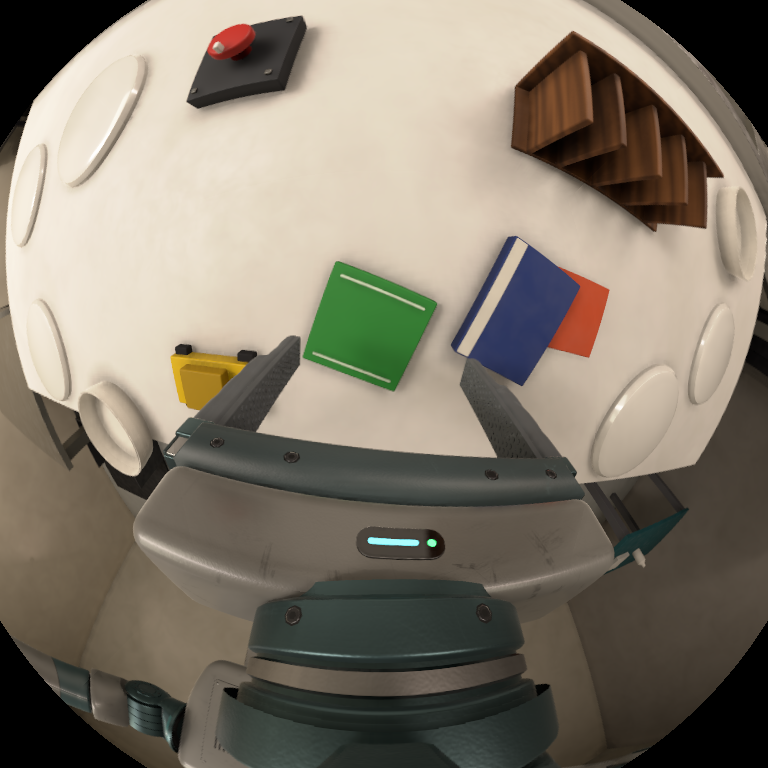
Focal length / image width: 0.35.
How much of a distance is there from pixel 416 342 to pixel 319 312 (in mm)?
104

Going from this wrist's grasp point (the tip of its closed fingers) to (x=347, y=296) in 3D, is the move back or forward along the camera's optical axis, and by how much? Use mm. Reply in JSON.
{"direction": "forward", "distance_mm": 49}

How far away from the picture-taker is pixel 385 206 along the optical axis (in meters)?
0.229

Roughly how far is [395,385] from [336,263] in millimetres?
145

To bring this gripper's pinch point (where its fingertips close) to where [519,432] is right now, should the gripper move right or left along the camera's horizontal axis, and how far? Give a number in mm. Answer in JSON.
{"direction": "right", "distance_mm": 66}

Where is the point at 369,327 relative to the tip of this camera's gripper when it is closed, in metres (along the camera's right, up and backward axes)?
(-0.014, 0.040, -0.064)

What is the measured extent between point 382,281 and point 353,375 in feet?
0.346

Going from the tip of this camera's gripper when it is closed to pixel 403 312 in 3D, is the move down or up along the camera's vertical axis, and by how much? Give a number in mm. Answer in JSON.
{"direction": "up", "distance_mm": 54}

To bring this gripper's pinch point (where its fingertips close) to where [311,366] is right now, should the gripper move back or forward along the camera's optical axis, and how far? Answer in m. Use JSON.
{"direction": "forward", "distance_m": 0.099}

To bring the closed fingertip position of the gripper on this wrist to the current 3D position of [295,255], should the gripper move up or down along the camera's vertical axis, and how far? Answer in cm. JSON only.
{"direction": "up", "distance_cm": 11.5}

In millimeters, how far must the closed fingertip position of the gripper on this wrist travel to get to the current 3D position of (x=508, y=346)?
152

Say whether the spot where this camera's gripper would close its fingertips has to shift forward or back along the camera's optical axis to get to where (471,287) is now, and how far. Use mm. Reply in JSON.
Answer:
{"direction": "forward", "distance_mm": 59}

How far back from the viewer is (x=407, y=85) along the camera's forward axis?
0.522ft

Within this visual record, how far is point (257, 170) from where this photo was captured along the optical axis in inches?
7.96

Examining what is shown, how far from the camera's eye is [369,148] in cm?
19.9

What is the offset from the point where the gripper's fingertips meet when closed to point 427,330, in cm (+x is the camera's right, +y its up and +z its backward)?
(4.8, 4.0, -8.1)

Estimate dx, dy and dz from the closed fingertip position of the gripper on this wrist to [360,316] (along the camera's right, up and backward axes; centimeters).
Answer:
(-2.3, 5.0, -5.9)

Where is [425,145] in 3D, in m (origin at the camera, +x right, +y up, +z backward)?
(0.042, 0.239, -0.197)

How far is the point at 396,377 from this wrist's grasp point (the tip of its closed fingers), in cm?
9.2

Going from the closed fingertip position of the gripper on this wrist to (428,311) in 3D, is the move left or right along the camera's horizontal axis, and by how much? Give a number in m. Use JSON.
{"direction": "right", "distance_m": 0.046}
